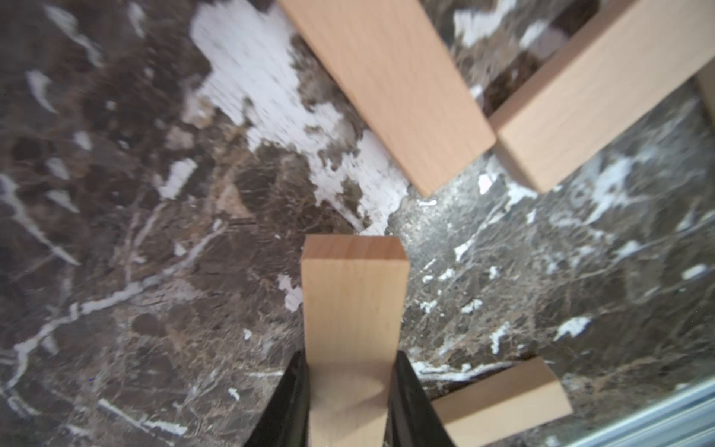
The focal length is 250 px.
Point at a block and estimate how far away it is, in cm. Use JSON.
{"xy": [375, 42], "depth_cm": 7.1}
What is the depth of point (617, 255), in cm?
11.2
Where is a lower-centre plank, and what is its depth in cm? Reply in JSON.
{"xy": [353, 269], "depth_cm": 6.9}
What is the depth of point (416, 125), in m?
0.08
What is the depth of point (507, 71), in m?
0.09
